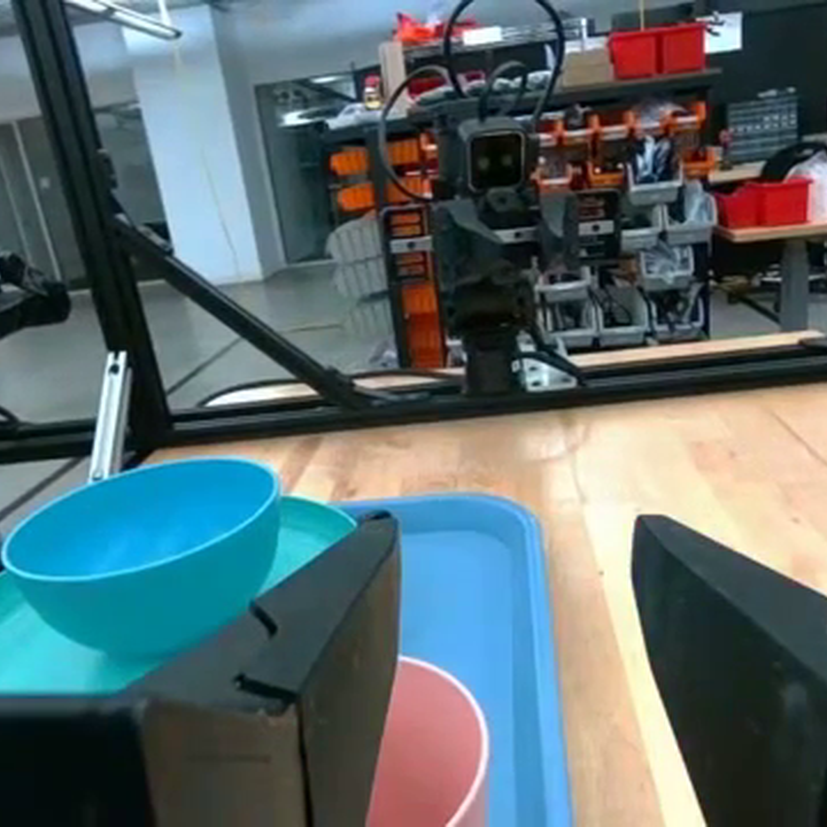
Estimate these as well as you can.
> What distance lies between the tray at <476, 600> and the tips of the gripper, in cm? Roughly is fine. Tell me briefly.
Distance from the claw tips to the tray at <476, 600> is estimated at 34 cm.
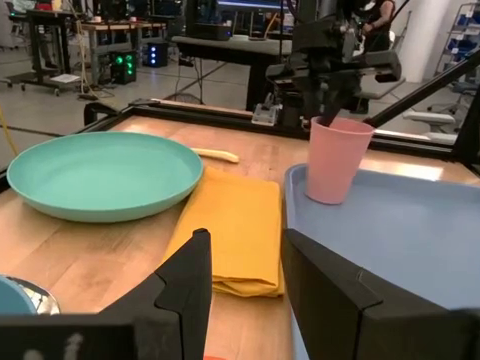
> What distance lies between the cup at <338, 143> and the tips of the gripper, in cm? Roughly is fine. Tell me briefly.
Distance from the claw tips to the cup at <338, 143> is estimated at 33 cm.
